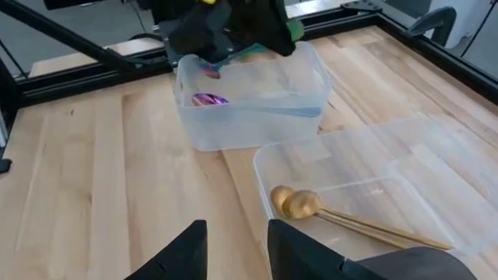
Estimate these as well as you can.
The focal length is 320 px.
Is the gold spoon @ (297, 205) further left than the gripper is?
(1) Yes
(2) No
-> (2) No
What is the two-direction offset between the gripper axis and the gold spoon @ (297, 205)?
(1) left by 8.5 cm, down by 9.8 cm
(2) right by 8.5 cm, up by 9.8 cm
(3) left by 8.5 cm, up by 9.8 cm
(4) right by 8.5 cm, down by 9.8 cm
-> (4) right by 8.5 cm, down by 9.8 cm
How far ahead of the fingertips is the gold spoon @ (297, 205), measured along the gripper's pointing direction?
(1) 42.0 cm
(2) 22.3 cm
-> (2) 22.3 cm
